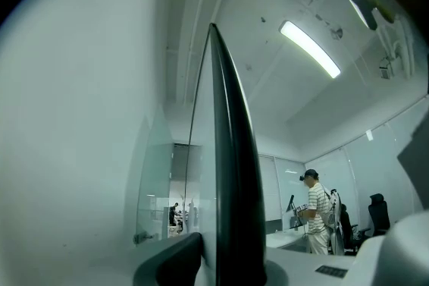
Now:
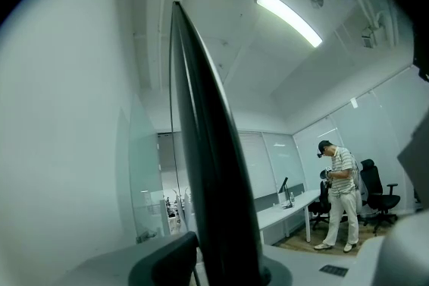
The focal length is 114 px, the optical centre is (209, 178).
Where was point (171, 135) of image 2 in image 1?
[187, 147]
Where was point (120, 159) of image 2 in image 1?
[138, 160]
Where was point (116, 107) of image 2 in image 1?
[143, 113]
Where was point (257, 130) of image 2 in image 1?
[269, 154]
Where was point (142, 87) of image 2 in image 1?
[169, 99]
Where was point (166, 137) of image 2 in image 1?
[182, 148]
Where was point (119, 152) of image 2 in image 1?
[138, 153]
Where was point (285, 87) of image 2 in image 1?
[301, 116]
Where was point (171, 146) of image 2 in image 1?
[185, 157]
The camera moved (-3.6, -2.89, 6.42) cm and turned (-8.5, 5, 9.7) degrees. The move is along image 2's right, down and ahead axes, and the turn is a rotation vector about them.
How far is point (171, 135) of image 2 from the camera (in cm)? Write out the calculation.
Same point in image 1: (187, 147)
Lens distortion: small
With the camera's turn undone = (187, 147) rotated by (8.5, -5, -9.7) degrees = (168, 132)
Disparity in x = 168 - 171 = -3 px, too small to triangulate
Depth: about 175.1 cm
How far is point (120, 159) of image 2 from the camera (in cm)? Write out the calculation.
Same point in image 1: (138, 160)
Lens distortion: too large to triangulate
Depth: about 81.4 cm
